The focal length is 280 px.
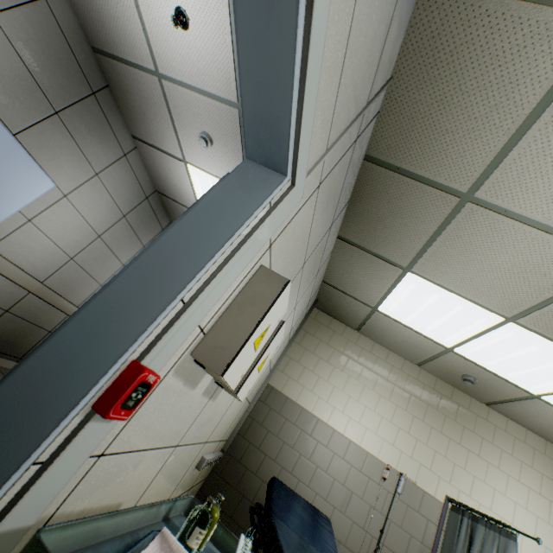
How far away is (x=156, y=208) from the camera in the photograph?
4.93 m

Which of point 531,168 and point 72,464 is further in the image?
point 531,168

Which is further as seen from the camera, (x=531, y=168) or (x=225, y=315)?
(x=531, y=168)

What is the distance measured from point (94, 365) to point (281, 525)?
2.36 meters

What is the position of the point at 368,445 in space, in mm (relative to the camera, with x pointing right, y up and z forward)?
(1230, -2258, 3695)

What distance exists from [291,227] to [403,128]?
116cm

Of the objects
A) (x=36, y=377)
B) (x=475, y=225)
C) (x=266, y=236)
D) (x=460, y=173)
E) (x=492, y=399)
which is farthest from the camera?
(x=492, y=399)

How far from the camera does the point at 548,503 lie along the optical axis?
3430mm

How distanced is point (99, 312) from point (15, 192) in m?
3.17

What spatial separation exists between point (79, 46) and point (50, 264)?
8.60 ft

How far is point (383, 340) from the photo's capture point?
4.23m

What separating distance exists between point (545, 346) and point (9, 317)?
20.1 feet

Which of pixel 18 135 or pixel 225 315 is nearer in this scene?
pixel 225 315

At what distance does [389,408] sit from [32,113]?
5.53 metres

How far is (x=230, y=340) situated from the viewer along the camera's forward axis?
1119 millimetres

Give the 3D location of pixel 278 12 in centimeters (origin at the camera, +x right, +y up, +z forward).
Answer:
(1, 66, 69)

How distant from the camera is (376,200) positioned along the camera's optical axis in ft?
7.95

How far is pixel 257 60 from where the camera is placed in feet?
2.64

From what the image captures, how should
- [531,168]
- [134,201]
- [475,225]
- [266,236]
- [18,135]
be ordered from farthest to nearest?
[134,201] > [18,135] > [475,225] > [531,168] > [266,236]

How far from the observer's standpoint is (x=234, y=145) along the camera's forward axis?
9.45ft

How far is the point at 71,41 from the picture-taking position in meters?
2.82

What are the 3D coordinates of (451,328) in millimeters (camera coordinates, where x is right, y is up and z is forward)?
(1986, -593, 3139)

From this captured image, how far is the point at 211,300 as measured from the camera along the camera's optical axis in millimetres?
976
